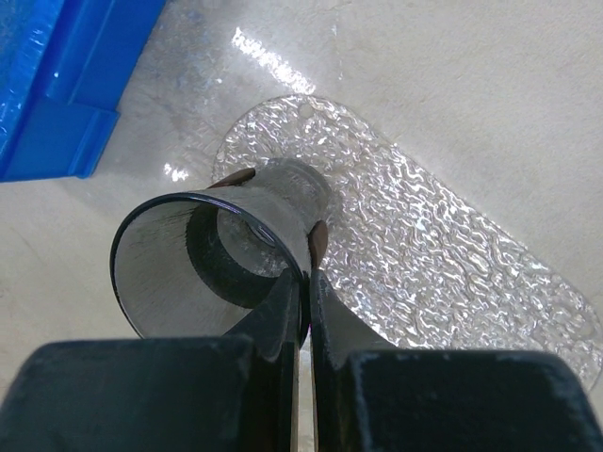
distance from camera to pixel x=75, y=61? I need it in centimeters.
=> 18.4cm.
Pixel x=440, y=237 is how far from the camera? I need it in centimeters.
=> 23.8cm.
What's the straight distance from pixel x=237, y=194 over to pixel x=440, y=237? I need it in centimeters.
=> 14.8cm.
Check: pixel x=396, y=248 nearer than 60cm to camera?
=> Yes.
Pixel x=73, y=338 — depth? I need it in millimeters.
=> 292mm.
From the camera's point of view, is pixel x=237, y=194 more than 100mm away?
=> Yes.
